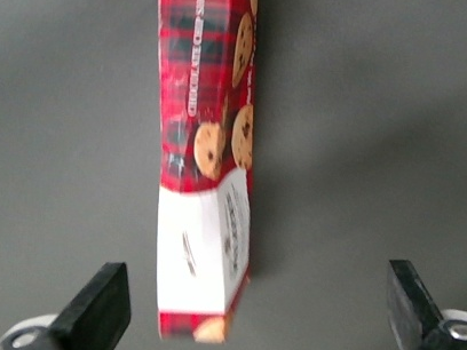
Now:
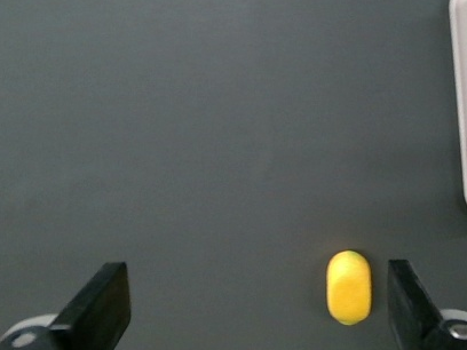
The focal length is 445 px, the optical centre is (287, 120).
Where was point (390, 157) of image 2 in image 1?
out of view
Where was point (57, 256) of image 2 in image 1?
out of view
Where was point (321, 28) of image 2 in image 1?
out of view
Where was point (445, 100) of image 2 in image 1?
out of view
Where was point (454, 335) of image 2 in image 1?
on the gripper
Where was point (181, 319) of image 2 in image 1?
out of view
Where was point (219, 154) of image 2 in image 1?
out of view
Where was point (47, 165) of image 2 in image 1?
out of view
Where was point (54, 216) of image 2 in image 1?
out of view
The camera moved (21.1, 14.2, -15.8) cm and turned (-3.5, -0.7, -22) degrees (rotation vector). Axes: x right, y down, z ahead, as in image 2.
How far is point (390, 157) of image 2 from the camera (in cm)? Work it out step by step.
In image 1: out of view, so can't triangulate
Depth ~ 48.1 cm
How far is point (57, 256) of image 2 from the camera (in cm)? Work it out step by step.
In image 1: out of view, so can't triangulate
Depth ~ 53.2 cm
